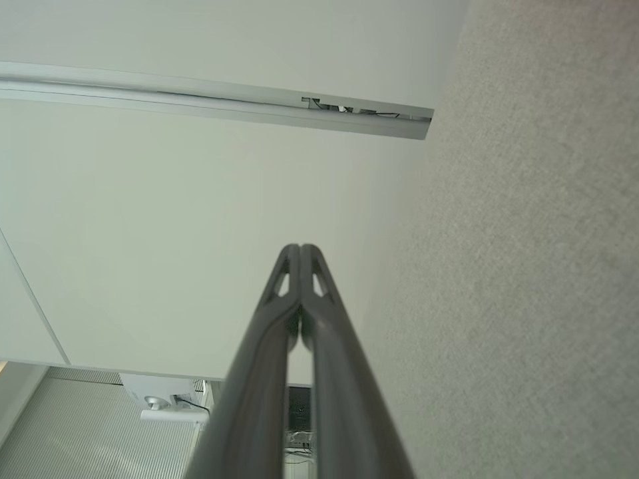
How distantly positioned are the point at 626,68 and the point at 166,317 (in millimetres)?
1113

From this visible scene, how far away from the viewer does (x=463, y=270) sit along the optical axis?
10.00 inches

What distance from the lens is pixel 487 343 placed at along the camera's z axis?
217mm

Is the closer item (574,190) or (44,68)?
(574,190)

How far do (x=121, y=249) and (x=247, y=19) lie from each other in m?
0.65

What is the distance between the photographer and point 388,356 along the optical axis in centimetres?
40.4

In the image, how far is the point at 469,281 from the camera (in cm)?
24.5

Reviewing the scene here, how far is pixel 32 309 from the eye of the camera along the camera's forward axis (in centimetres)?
98.4

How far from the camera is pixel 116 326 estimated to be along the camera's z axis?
103.1 cm

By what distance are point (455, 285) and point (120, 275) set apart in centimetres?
93.6

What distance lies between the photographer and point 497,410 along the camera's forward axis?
0.20 m

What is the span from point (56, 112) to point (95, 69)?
14.2cm

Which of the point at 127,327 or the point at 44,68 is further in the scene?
the point at 127,327

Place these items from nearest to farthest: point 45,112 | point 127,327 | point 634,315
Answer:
point 634,315 → point 45,112 → point 127,327

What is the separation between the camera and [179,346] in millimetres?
1096

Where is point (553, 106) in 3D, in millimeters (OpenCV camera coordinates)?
(129, -74, 181)

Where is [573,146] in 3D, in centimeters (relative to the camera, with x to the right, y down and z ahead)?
(12.8, -4.7, 16.6)

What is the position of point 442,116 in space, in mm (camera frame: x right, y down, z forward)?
(127, -127, 340)

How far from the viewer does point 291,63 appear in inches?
23.35

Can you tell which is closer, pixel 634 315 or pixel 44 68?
pixel 634 315

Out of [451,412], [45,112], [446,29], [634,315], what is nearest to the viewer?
[634,315]

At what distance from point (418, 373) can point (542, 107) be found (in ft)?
0.79

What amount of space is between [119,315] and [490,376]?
43.16 inches
